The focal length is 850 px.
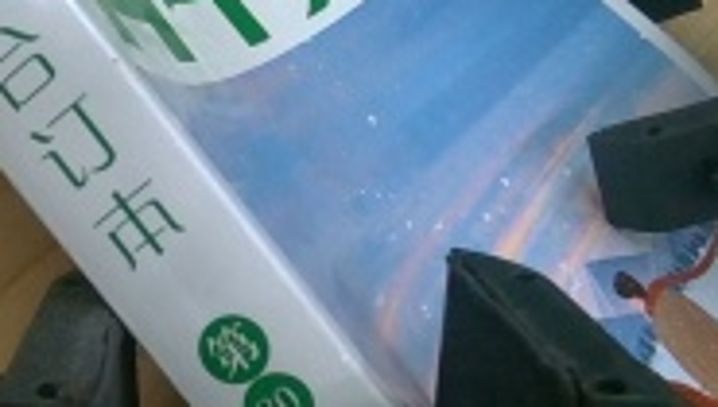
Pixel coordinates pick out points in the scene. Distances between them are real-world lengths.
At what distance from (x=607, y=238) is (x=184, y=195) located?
0.384 feet

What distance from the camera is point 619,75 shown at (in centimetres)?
21.4

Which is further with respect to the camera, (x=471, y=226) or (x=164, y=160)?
(x=471, y=226)

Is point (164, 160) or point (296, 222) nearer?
point (164, 160)

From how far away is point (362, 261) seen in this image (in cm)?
12.8

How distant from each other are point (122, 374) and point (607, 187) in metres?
0.120

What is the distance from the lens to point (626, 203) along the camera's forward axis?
0.587 ft

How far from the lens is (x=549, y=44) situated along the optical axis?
206 millimetres

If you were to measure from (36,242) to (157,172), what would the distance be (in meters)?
0.066

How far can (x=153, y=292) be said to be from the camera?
85mm

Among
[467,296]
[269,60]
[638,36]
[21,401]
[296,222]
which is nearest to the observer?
[21,401]

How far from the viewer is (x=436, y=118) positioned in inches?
6.80

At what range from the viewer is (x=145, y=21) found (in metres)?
0.127

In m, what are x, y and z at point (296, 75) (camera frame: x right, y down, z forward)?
(-0.012, -0.023, 0.156)

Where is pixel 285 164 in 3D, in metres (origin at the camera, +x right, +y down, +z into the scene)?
(-0.012, -0.006, 0.133)

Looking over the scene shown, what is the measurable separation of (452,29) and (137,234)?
0.122 meters

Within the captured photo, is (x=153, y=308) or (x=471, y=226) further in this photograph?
(x=471, y=226)

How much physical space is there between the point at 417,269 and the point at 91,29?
0.071m

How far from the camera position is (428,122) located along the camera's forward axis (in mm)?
171

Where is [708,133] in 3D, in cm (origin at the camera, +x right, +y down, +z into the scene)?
(6.1, -1.2, 16.5)

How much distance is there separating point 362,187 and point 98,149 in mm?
65

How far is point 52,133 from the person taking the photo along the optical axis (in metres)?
0.083

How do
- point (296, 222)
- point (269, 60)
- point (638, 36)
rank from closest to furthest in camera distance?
1. point (296, 222)
2. point (269, 60)
3. point (638, 36)
